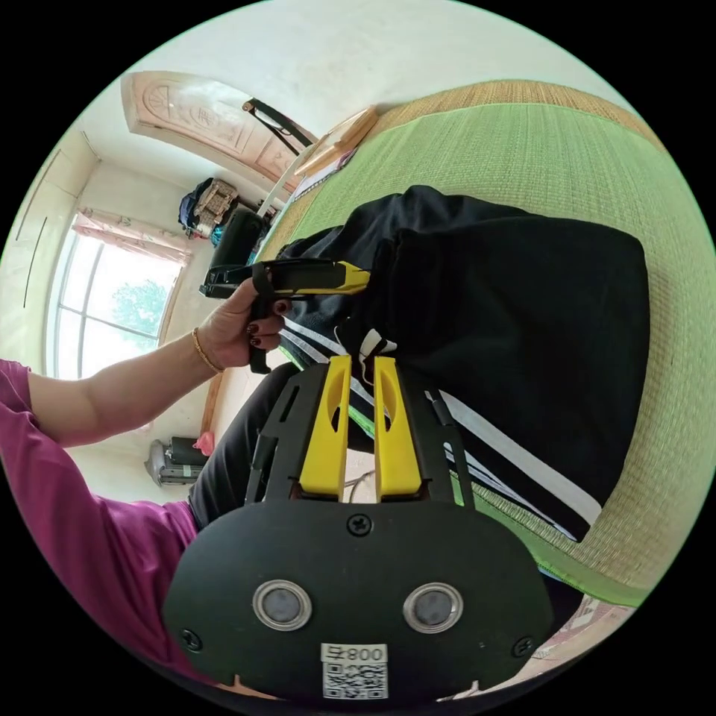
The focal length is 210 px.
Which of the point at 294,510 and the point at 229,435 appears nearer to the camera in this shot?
the point at 294,510

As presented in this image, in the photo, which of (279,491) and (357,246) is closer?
(279,491)

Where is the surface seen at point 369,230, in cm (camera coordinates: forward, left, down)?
(33.2, -1.3, -24.0)

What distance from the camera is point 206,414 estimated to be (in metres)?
3.127

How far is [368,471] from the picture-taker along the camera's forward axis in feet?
3.166

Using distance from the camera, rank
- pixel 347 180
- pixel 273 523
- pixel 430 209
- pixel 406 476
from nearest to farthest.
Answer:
pixel 273 523, pixel 406 476, pixel 430 209, pixel 347 180

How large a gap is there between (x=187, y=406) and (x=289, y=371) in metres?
3.828

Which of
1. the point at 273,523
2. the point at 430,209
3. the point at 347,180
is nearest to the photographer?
the point at 273,523

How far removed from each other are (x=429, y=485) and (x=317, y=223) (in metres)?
0.705

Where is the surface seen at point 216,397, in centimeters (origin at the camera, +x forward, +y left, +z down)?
(315.7, 256.4, 58.0)

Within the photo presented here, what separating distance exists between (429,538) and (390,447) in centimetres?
3.5

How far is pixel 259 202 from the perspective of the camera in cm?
188.1

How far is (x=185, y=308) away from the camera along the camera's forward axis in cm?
244.5

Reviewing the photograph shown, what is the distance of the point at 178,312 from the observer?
2.400 metres

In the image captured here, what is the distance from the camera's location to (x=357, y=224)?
1.153 feet

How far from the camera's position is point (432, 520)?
4.4cm

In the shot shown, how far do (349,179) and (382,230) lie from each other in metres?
0.428

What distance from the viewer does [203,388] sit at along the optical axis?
2.965 metres

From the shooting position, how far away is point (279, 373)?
0.459 m

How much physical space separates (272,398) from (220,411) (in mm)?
3372

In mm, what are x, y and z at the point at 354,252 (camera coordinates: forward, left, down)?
(353, 14, -205)

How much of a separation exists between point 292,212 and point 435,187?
75.6 centimetres

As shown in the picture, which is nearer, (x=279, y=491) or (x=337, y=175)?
(x=279, y=491)
